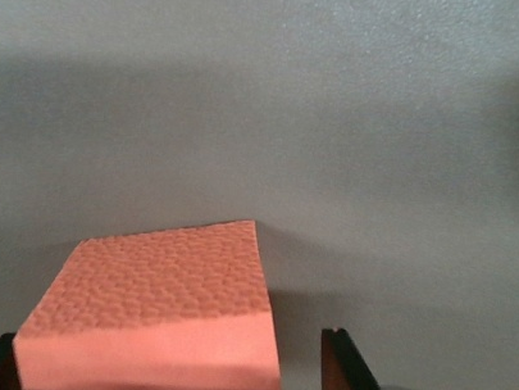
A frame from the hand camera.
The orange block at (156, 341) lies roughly 59 millimetres from the fingertips.
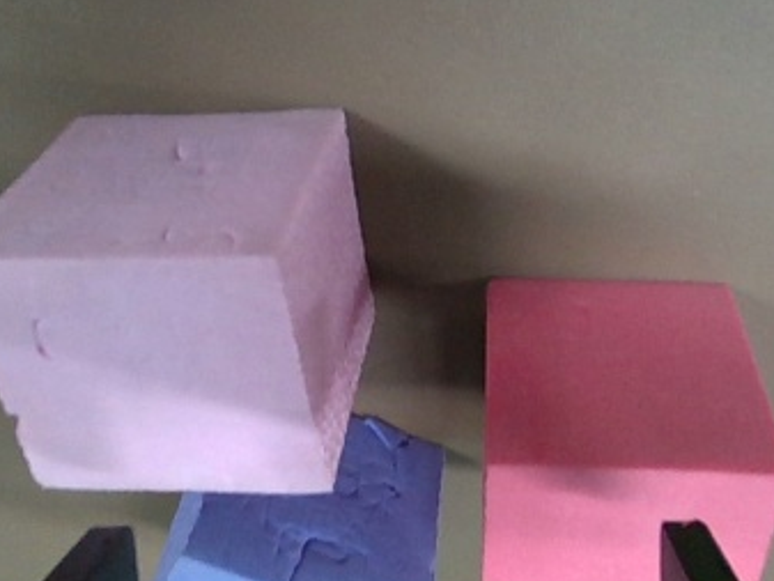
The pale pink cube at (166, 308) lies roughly 59 millimetres from the fingertips.
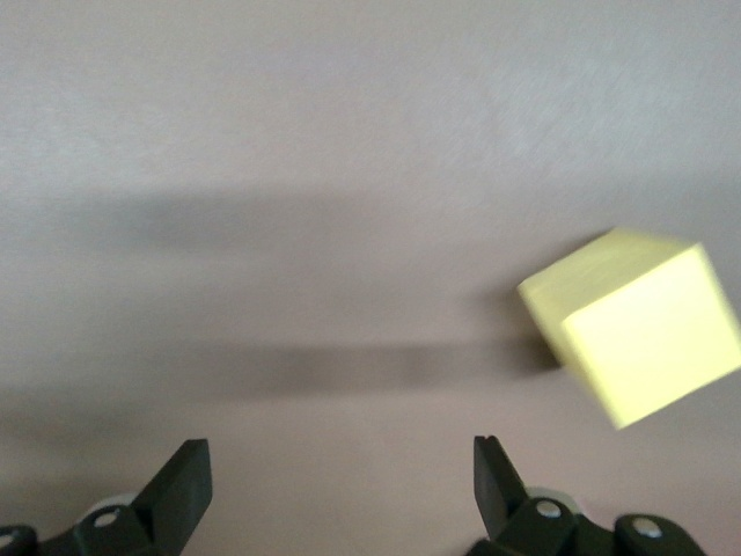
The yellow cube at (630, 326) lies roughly 126 millimetres from the fingertips.
